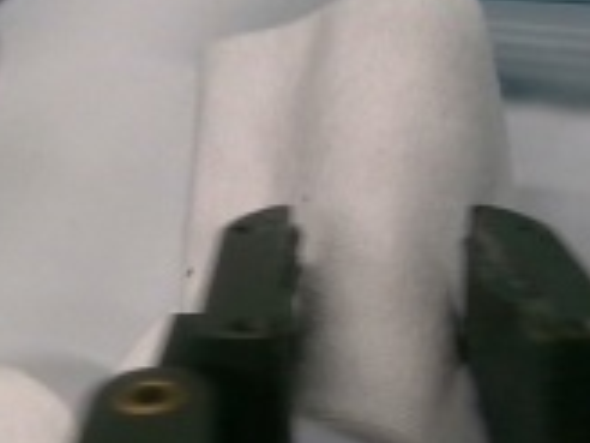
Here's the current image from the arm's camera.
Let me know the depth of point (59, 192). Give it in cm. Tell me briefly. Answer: Estimated at 21.9 cm.
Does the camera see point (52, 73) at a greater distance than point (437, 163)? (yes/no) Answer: Yes
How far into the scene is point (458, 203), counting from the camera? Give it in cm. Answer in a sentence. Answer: That's 10.7 cm.
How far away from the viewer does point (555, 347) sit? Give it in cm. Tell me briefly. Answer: 7.0 cm, roughly.
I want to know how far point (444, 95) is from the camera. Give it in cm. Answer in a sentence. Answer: It's roughly 11.5 cm from the lens.
